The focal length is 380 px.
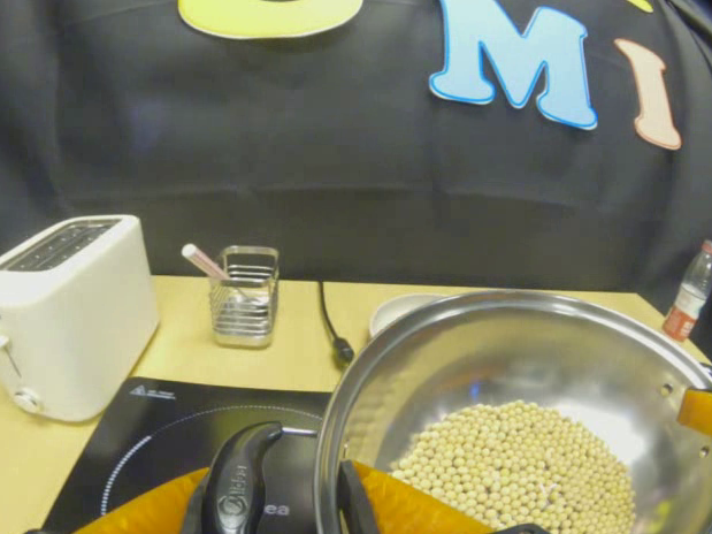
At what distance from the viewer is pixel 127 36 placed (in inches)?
16.18

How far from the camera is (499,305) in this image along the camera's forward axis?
0.235 m

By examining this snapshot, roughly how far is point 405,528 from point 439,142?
0.633 meters

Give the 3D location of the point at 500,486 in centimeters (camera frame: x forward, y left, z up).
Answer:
(17.2, -9.5, -14.3)

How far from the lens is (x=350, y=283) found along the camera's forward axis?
0.650 m

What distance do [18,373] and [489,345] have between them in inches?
15.88

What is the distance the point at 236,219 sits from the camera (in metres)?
0.602

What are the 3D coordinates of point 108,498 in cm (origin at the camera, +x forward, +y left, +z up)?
(16.3, 16.3, -18.5)

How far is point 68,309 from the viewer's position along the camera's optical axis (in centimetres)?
24.3

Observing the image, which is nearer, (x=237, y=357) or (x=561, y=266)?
(x=237, y=357)

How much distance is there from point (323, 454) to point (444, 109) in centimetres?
62.3

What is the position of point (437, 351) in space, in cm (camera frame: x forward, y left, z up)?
(22.2, -5.3, -5.9)

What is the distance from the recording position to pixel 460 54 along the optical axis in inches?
20.93

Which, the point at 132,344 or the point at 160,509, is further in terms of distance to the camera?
the point at 132,344

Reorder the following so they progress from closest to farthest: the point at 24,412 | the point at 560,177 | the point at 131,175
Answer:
the point at 24,412
the point at 131,175
the point at 560,177

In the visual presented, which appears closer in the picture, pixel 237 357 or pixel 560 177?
pixel 237 357

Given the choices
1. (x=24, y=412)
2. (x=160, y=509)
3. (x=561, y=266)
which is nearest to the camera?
(x=160, y=509)

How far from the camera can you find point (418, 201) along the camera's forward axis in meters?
0.647

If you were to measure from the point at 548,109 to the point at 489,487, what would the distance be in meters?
0.707

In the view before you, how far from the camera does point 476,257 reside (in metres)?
0.708

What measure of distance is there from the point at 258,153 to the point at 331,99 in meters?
0.158

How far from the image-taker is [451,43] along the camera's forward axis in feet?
1.706

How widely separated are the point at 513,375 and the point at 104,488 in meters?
0.316
